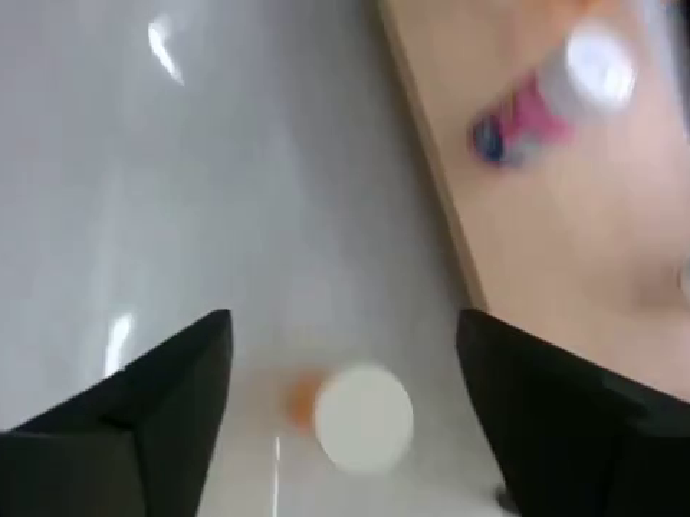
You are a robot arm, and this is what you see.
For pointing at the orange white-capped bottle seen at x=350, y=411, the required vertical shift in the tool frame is down.
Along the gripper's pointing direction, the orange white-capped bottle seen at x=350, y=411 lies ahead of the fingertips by 6.9 centimetres.
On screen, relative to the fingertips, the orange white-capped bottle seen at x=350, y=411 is lower.
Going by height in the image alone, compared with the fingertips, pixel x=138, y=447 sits lower.
